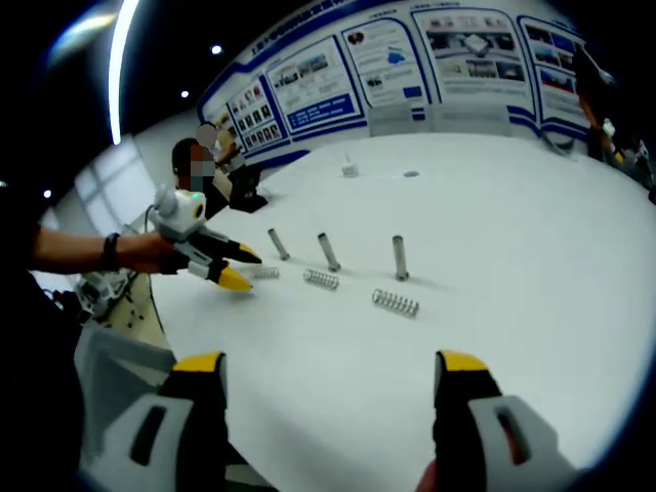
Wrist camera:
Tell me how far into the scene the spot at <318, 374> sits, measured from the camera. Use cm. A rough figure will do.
Around 18 cm.
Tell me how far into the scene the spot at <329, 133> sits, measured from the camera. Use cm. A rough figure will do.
Around 234 cm.
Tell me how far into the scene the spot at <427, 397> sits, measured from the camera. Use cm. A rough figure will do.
Around 14 cm.
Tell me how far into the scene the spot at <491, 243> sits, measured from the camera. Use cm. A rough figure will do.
Around 24 cm.
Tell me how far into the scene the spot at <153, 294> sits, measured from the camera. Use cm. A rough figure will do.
Around 44 cm.
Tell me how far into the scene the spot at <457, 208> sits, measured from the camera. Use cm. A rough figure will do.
Around 32 cm.
